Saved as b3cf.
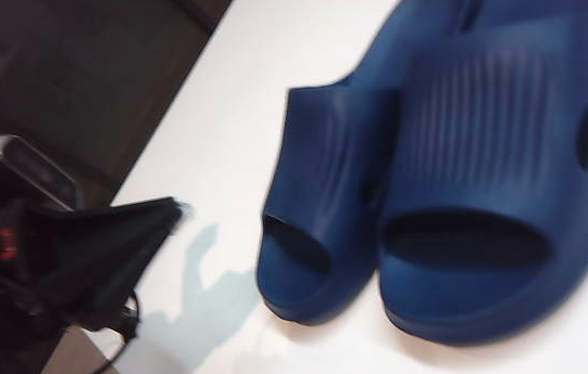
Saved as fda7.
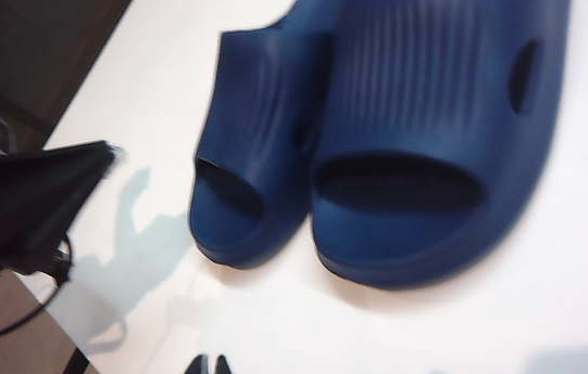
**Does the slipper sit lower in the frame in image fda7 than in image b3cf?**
No

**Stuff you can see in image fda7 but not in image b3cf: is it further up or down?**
Down

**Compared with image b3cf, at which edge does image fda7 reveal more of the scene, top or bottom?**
Bottom

